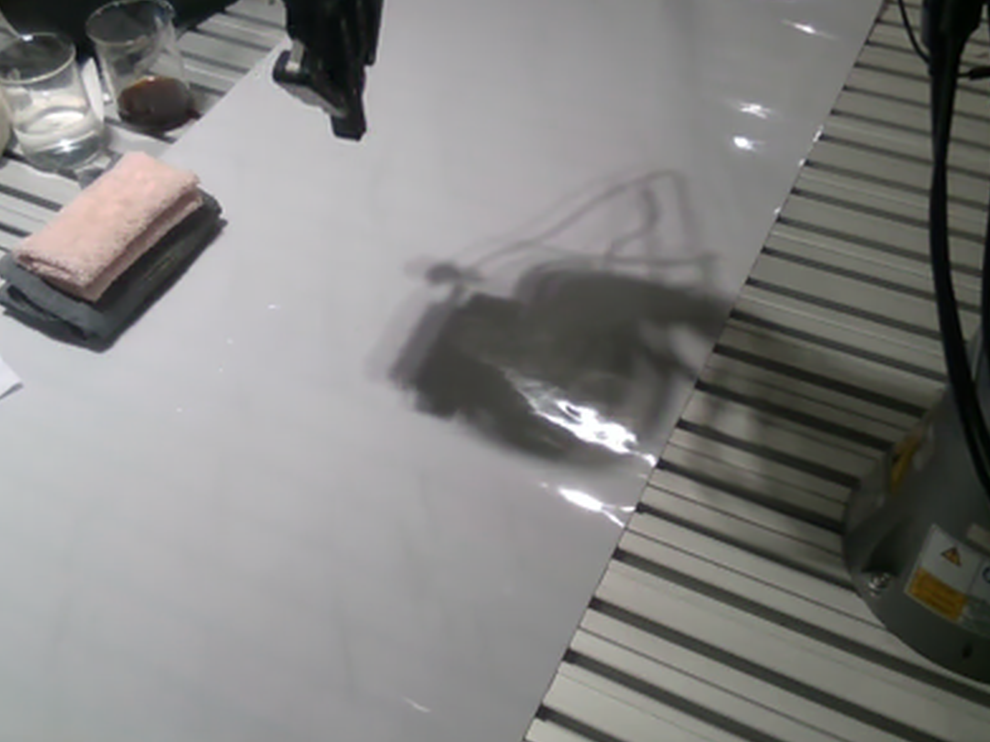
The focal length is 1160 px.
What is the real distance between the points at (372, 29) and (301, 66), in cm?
9.5
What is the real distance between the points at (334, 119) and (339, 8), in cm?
8.3
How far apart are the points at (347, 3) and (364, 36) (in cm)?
3.0
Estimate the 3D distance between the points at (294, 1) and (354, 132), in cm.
12.3
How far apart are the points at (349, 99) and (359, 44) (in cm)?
3.9
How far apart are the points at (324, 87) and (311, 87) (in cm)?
1.7
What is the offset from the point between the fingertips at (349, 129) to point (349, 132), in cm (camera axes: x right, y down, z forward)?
0.2, 0.5, -1.6
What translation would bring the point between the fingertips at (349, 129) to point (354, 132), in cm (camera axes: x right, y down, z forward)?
0.6, 0.5, -1.6
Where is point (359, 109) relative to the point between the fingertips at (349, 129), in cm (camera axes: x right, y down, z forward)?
0.9, -1.2, -1.1
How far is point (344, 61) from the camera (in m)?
0.778
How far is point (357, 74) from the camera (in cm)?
81.6
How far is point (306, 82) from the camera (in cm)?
74.6
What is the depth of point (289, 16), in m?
0.740
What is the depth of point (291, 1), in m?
0.731
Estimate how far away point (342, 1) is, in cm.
76.8
